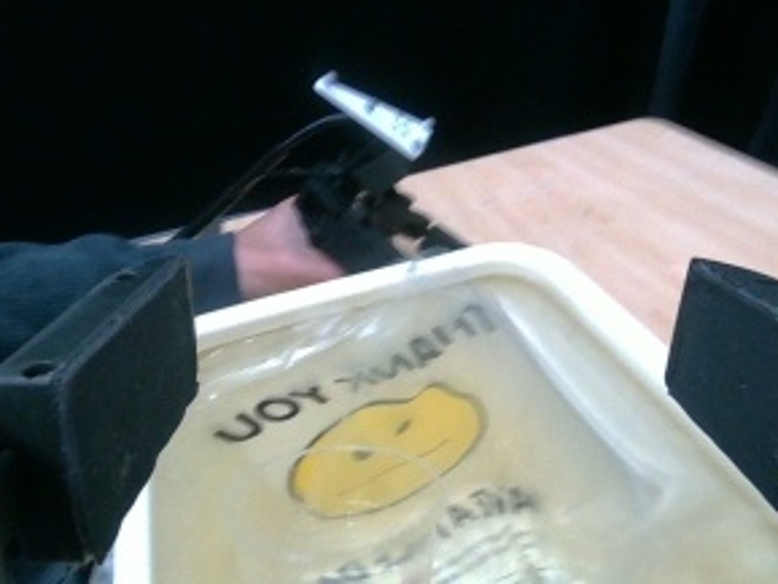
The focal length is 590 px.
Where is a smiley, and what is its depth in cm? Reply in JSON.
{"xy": [383, 453], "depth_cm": 26.2}
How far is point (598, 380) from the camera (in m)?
0.191
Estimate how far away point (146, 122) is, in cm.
109.8
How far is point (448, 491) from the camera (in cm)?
27.9
